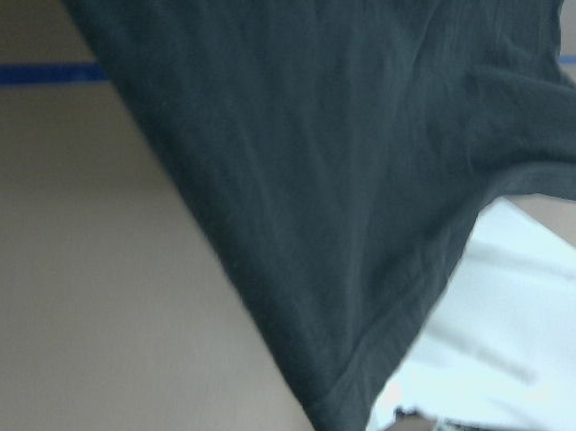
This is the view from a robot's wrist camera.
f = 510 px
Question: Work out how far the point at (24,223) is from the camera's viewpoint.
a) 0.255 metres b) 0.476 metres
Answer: a)

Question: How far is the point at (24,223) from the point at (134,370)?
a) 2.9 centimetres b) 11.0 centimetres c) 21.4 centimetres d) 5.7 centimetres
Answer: b)

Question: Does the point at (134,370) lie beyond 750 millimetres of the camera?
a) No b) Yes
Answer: a)

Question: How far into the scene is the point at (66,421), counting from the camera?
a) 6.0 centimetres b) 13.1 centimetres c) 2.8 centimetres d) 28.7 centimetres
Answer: d)

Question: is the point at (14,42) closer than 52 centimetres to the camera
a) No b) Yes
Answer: b)

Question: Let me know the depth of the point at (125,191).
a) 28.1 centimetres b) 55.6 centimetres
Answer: a)

